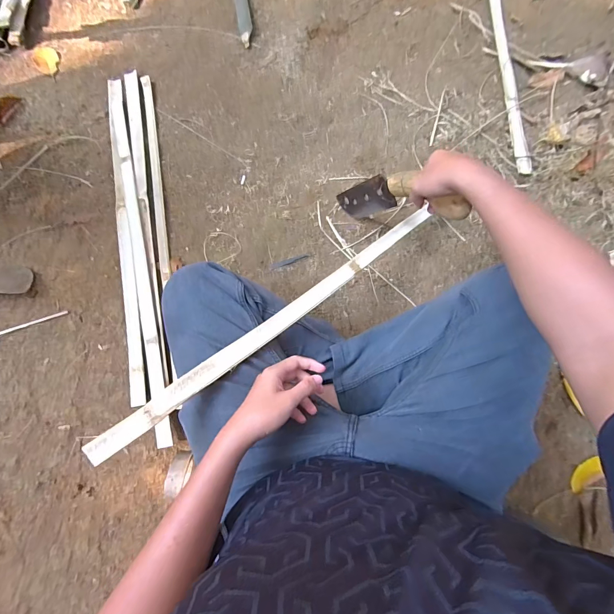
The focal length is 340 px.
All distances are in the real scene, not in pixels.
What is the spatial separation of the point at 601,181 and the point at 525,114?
0.26 m

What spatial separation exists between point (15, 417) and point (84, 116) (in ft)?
2.66

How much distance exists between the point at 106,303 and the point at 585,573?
2.976 feet

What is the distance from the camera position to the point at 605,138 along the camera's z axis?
74.8cm

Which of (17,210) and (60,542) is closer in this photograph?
(60,542)

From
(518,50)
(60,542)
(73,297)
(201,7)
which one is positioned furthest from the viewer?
(201,7)

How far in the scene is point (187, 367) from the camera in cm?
51.8

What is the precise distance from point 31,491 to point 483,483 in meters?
0.89

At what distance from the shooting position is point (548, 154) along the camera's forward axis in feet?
2.66

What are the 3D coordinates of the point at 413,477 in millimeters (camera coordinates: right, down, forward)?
(125, 200, 397)

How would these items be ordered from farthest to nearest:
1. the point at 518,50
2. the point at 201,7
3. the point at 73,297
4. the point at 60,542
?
the point at 201,7, the point at 518,50, the point at 73,297, the point at 60,542

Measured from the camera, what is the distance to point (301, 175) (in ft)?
2.85

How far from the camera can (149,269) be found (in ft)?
2.65

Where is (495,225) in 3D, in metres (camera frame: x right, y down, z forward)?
(0.217, -0.094, 0.389)

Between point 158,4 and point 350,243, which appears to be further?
point 158,4

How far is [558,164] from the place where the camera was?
798 mm

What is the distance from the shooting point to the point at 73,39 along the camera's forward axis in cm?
100.6

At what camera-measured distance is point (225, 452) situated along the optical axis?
386mm

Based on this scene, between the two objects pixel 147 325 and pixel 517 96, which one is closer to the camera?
pixel 147 325

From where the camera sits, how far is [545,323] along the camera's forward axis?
1.112 ft

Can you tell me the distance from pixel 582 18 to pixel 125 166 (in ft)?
4.41

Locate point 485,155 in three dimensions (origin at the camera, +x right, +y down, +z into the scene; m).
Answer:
(0.439, -0.372, 0.829)

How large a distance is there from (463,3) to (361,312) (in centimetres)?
98.7
